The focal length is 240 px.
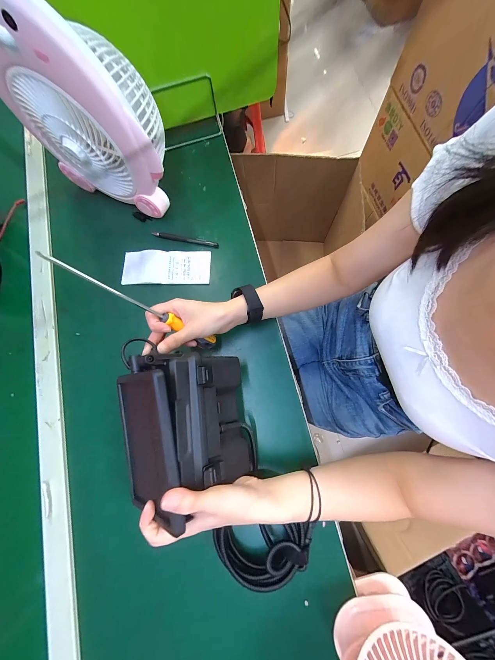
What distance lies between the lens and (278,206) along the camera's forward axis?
99.1 cm

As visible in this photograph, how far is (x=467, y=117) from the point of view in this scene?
1.707ft

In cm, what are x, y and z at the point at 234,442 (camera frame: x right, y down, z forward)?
(-1.8, 15.5, 32.6)

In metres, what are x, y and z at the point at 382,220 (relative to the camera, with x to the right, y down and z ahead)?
(0.182, -0.147, 0.318)

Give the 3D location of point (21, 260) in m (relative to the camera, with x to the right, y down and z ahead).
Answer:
(-0.513, -0.157, 0.537)

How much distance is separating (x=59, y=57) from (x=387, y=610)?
784 millimetres

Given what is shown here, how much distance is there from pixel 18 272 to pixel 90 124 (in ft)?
1.314

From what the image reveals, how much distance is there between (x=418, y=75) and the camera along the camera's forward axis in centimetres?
58.9

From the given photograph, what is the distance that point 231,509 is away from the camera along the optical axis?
249 mm

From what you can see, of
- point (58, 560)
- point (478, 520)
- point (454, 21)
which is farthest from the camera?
point (454, 21)

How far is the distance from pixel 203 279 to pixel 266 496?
13.72 inches

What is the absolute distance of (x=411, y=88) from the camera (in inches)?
24.31

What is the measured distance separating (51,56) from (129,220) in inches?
9.20

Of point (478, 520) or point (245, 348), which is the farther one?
point (245, 348)

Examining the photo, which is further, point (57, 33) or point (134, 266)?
point (134, 266)

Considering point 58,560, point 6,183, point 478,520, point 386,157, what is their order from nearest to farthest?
1. point 478,520
2. point 58,560
3. point 386,157
4. point 6,183

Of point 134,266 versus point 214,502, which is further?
point 134,266

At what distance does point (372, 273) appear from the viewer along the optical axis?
354mm

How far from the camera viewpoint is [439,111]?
568 mm

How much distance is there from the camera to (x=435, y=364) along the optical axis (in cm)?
23.8

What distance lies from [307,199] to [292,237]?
0.194m

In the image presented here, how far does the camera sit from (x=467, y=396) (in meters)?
0.216

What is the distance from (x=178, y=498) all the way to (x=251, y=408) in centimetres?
18.6
